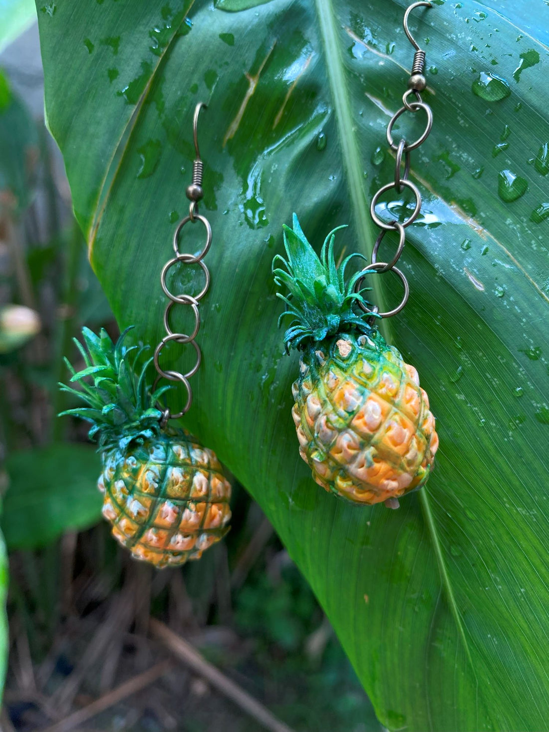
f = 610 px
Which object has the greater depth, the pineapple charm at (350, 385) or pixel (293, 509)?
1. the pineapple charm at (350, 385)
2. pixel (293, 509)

2

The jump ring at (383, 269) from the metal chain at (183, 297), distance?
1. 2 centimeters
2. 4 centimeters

2

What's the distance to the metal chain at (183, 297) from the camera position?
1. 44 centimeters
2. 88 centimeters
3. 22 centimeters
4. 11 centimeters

4

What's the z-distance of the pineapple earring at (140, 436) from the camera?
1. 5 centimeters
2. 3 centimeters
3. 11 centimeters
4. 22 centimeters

3

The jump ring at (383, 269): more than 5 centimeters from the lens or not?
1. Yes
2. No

1

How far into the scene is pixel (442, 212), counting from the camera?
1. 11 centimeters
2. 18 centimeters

1

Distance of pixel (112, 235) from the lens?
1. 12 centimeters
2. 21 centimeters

1

